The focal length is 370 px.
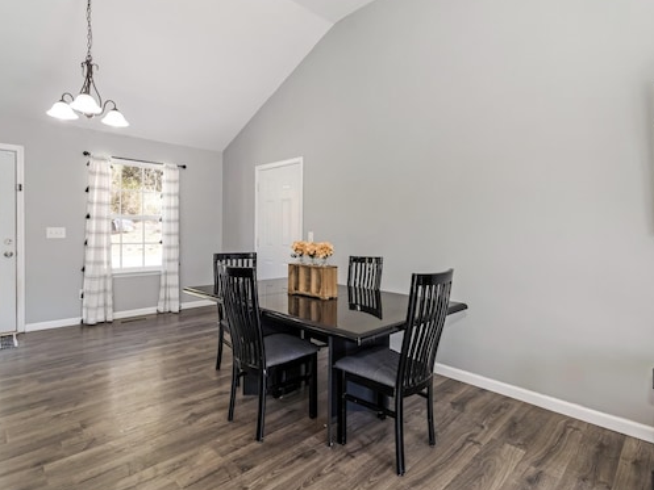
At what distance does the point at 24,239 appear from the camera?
4550 millimetres

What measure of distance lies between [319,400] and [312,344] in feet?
1.78

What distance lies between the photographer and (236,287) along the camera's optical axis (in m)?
2.26

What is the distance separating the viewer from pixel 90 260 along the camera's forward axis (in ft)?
16.2

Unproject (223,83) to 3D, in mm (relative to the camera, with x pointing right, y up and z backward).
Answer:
(-1269, 2000, -4667)

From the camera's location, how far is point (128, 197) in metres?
5.34

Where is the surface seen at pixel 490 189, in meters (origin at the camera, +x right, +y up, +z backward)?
(1.29, 0.44, -2.88)

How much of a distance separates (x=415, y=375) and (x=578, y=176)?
5.66 feet

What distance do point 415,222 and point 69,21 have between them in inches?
142

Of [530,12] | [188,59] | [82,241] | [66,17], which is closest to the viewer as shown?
[530,12]

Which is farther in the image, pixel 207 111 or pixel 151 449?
pixel 207 111

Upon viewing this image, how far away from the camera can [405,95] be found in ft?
11.2

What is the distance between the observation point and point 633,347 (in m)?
2.21

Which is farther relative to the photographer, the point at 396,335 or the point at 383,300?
the point at 396,335

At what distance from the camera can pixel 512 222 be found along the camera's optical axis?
2758 millimetres

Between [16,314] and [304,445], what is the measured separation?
4199mm

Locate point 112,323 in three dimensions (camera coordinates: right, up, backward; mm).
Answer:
(-2760, -1019, -5007)

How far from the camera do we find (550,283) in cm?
258

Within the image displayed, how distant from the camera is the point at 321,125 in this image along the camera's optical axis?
14.2ft

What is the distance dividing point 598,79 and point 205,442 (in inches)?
131

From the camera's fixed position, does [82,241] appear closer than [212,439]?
No

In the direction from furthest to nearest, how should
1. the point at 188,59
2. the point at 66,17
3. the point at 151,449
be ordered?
the point at 188,59 > the point at 66,17 > the point at 151,449

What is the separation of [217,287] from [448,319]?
6.35 feet
